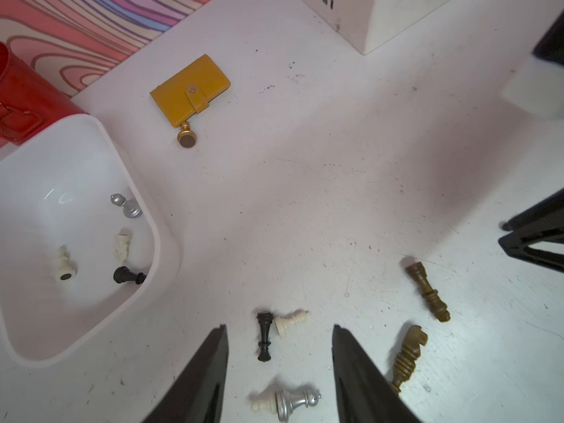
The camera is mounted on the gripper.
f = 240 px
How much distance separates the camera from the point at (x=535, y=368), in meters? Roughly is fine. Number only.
0.22
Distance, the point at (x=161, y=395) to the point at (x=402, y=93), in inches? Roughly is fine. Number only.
17
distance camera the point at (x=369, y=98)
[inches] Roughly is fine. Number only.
13
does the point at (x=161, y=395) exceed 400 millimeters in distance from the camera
No
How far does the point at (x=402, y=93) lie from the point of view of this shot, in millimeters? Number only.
322
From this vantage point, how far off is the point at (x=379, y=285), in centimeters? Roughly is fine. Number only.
25
